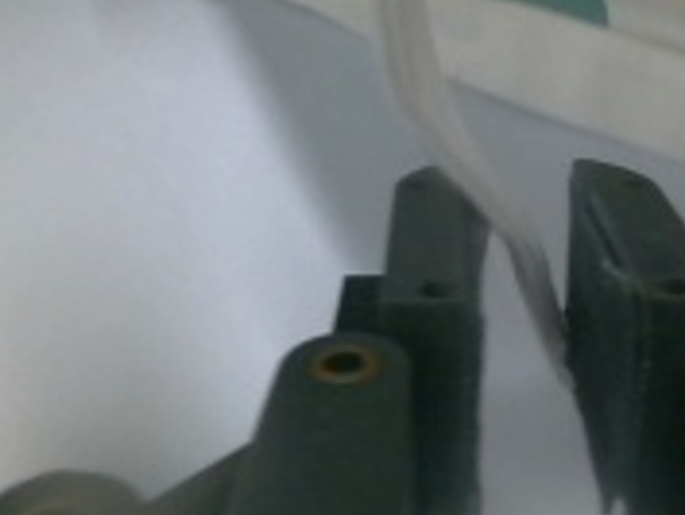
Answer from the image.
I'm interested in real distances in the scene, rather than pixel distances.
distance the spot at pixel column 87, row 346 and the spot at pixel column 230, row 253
37 millimeters
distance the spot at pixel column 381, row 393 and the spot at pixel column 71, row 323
147 millimeters
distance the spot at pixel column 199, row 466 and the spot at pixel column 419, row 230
98 millimeters
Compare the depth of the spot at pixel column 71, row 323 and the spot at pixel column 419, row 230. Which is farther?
the spot at pixel column 71, row 323
